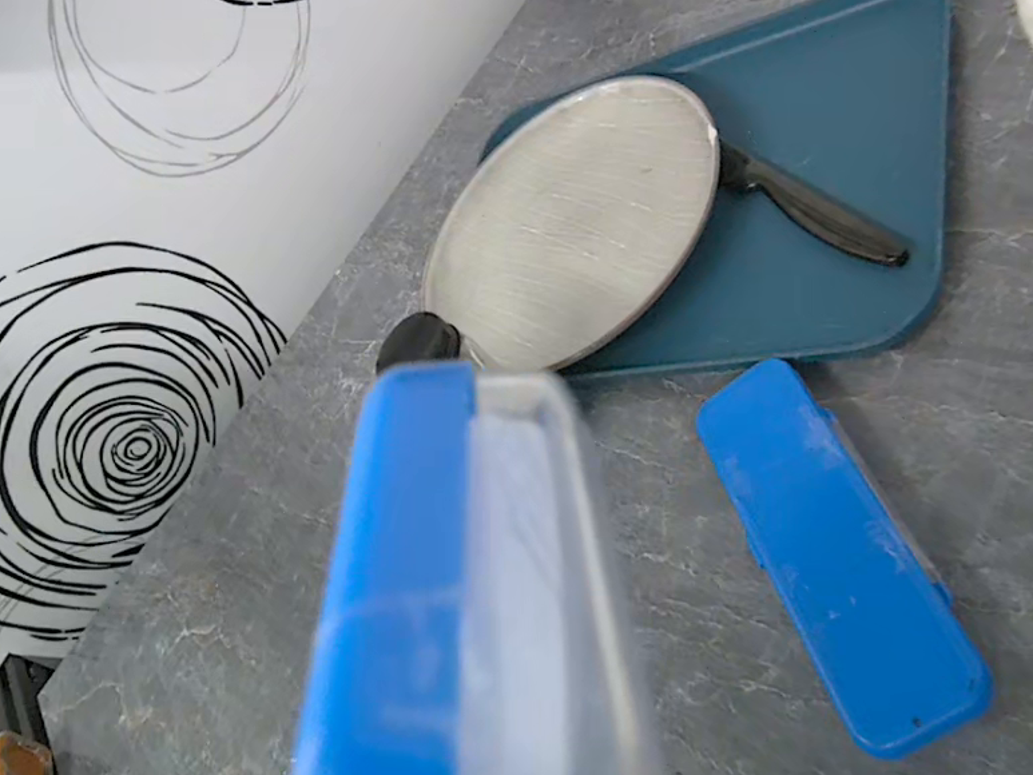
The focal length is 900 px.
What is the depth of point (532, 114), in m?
0.63
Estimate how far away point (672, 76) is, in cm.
56.7
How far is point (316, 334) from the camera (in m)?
0.69
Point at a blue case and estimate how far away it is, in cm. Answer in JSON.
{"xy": [909, 680], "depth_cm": 30.5}
